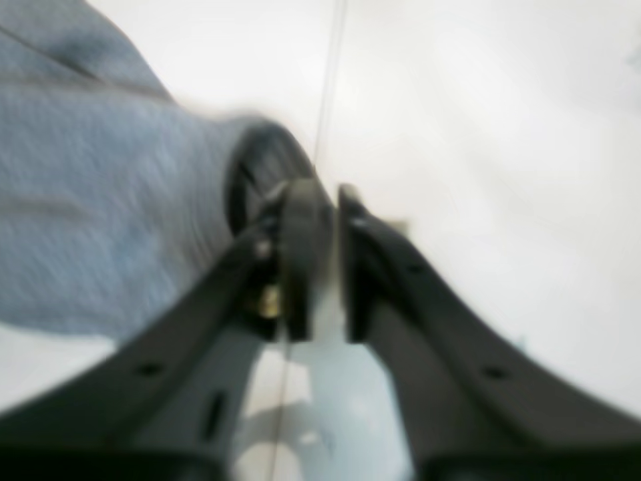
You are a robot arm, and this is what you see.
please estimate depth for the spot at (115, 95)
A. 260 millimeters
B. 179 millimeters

B

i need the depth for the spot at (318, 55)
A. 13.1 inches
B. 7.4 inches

B

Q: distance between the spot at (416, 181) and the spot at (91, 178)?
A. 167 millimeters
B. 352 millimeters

A

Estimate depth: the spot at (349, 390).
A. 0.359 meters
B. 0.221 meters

B

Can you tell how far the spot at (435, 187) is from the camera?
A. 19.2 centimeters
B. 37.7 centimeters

A

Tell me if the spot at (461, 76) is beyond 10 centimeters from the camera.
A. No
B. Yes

B

